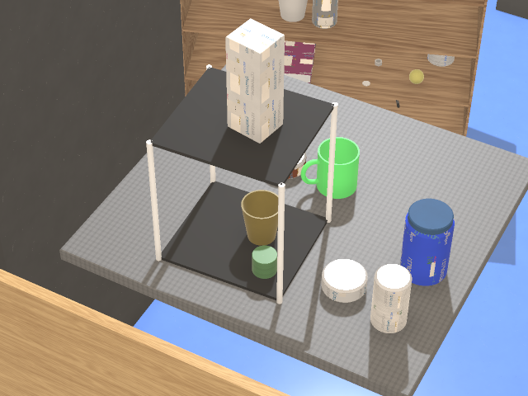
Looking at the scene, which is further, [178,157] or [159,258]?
[178,157]

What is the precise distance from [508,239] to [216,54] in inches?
37.47

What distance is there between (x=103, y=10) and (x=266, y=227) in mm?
569

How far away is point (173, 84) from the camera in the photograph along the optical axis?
9.658 feet

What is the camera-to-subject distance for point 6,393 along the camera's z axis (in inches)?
84.74

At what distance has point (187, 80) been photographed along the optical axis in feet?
11.329

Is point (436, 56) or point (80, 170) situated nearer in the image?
point (80, 170)

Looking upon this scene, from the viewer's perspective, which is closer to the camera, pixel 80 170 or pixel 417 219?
pixel 417 219

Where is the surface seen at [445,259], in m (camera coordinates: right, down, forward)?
(0.334, 0.113, 2.314)

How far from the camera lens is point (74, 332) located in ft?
6.257

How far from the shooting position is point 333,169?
7.785 ft

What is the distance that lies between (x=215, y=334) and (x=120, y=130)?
67.8 cm

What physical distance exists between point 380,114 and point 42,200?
741 millimetres

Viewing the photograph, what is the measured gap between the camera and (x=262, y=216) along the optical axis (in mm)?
2438

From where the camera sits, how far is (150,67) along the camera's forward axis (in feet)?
9.211

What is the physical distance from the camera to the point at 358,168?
258.2 centimetres

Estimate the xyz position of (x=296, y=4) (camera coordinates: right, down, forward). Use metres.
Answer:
(0.085, -0.504, 3.270)
